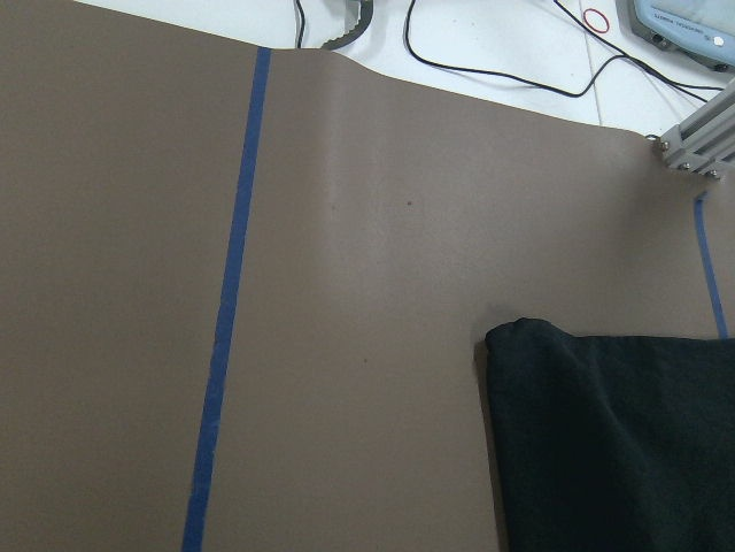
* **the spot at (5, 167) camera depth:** 32.6 cm
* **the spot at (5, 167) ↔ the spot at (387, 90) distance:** 27.4 cm
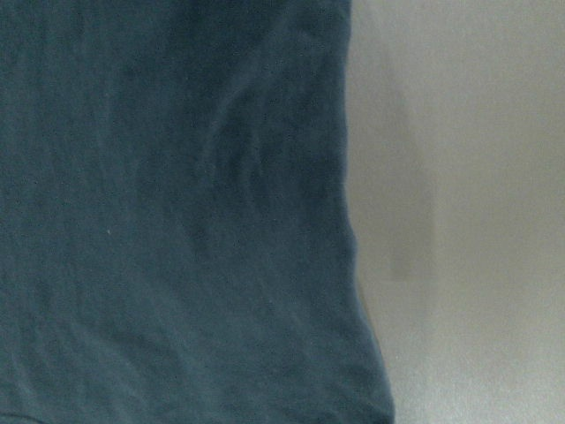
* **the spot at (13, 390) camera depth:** 25.6 cm
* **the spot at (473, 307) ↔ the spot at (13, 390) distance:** 27.5 cm
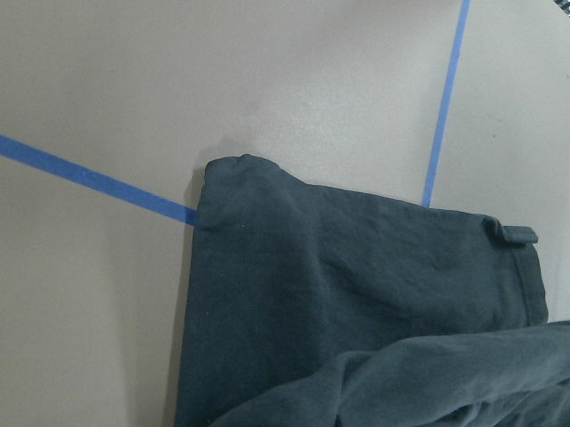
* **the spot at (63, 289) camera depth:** 22.5 cm
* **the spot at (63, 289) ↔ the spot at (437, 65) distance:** 35.5 cm
